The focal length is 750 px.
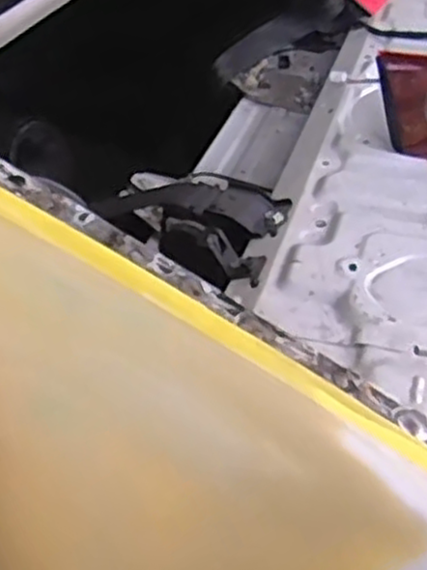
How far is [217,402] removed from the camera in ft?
1.316

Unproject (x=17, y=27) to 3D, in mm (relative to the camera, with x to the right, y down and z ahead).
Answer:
(-136, -179, 529)

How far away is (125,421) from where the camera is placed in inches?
16.16

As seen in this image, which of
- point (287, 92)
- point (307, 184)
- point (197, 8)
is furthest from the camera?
point (197, 8)

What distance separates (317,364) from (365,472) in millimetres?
66

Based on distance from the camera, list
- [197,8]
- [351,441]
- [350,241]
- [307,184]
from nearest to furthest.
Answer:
[351,441]
[350,241]
[307,184]
[197,8]

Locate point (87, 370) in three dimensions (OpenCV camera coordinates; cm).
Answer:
(-6.8, 4.6, 41.0)

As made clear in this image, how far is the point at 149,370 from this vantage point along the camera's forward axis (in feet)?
1.330

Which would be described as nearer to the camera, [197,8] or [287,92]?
[287,92]

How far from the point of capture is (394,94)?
797 mm

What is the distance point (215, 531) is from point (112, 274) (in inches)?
5.86

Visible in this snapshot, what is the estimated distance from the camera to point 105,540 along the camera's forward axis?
415 mm

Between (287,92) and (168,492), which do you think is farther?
(287,92)

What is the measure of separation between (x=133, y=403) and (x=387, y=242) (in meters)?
0.351

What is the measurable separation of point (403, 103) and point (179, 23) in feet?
2.819

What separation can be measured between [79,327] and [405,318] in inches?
11.69

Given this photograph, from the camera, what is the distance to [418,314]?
0.606m

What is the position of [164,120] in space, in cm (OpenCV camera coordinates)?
(-10.5, -35.8, 163.9)

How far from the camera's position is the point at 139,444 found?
0.410 meters

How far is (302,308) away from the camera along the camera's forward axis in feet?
2.057

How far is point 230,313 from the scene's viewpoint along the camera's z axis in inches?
16.96

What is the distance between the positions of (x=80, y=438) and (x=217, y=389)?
0.261ft

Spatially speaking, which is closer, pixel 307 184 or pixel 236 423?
pixel 236 423
